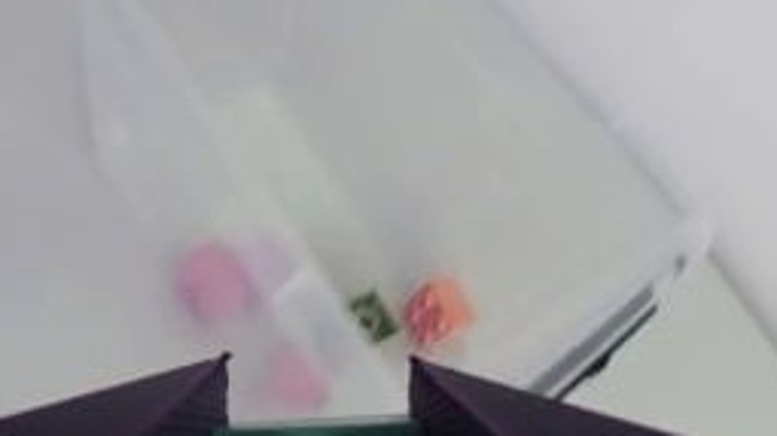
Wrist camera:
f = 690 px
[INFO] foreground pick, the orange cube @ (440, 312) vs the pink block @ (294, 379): pink block
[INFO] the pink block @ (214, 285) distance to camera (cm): 30.1
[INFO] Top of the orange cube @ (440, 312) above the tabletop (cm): 3.4
